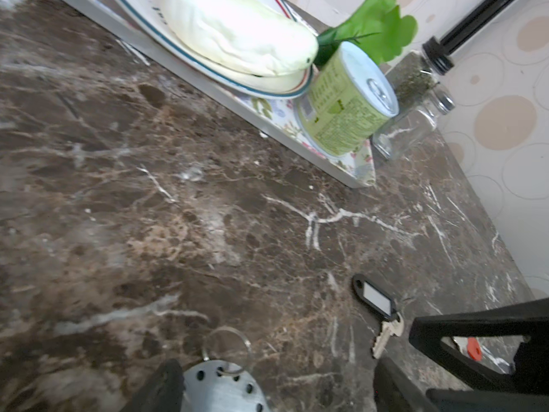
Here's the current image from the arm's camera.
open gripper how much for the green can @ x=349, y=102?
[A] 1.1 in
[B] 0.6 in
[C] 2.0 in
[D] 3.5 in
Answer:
[D]
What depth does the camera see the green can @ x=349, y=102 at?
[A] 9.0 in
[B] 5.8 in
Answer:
[A]
